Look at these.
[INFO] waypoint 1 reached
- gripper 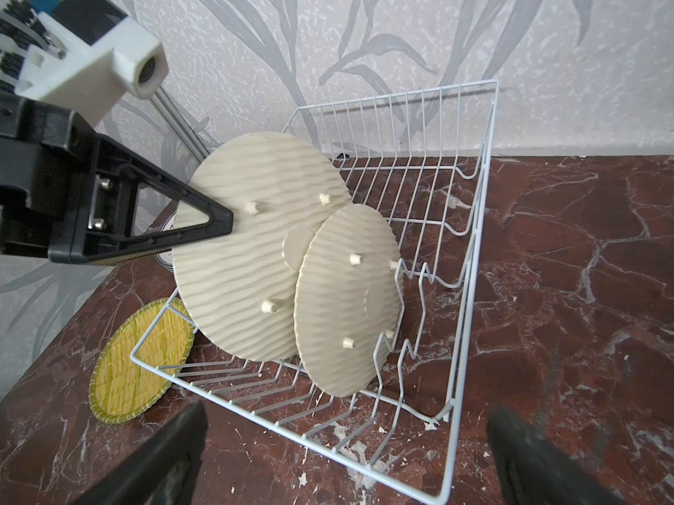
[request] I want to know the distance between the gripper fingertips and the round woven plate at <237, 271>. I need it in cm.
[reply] ~13.9 cm
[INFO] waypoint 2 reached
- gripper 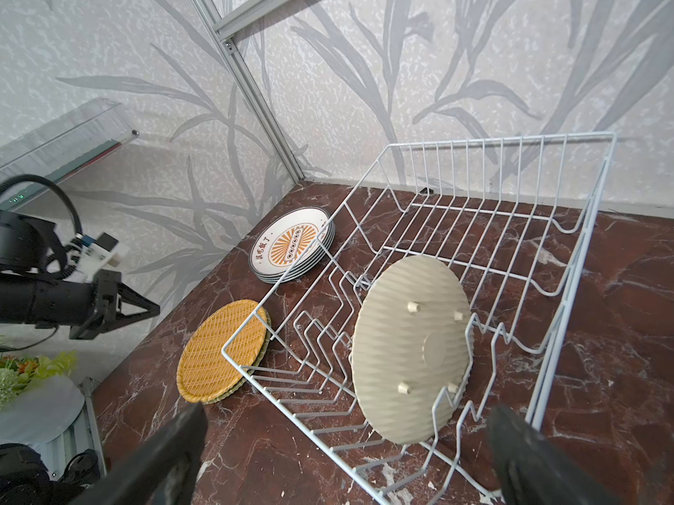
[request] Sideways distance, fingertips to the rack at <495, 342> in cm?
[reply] Right: 17.5 cm
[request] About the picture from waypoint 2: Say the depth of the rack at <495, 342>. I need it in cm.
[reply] ~33.2 cm
